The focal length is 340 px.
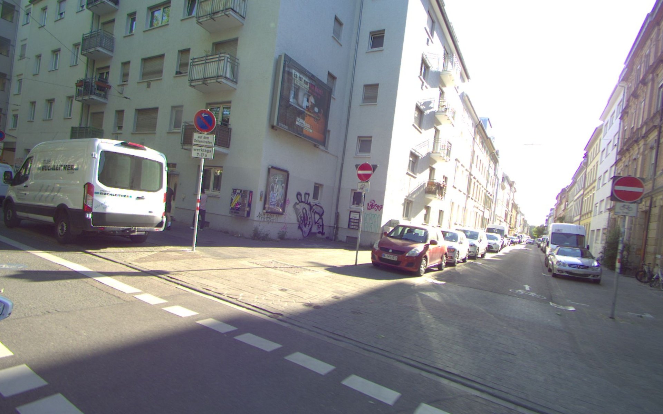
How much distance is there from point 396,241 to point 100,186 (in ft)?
26.3

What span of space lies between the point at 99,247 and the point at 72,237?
0.61 meters

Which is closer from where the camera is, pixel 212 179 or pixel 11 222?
pixel 11 222

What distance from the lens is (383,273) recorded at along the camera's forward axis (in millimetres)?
10015

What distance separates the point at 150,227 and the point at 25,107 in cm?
2662

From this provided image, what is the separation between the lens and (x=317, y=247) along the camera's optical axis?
14329 millimetres

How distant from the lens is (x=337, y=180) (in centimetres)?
1861

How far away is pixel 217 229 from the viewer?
1469 centimetres

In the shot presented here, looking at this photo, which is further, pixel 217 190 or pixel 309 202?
pixel 309 202

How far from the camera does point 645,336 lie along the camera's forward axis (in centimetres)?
653

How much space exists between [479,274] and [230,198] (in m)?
10.4

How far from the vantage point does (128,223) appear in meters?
8.33

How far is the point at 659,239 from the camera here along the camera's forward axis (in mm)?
17036

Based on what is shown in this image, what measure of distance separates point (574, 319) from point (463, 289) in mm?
2494

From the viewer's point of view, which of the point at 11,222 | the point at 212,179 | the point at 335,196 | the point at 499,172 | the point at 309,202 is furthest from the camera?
the point at 499,172

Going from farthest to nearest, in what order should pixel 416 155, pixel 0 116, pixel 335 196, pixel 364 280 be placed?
1. pixel 0 116
2. pixel 416 155
3. pixel 335 196
4. pixel 364 280

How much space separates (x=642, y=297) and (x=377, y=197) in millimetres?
10741

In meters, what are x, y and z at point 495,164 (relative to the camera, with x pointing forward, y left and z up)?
(54.48, -25.89, 8.03)

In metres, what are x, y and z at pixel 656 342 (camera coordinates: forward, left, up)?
(6.15, -5.84, -2.20)

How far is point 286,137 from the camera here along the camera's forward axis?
1476 cm

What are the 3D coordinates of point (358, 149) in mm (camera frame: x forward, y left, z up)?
(18284, -1360, 3468)

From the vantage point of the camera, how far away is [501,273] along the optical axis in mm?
14002

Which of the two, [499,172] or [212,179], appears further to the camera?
[499,172]
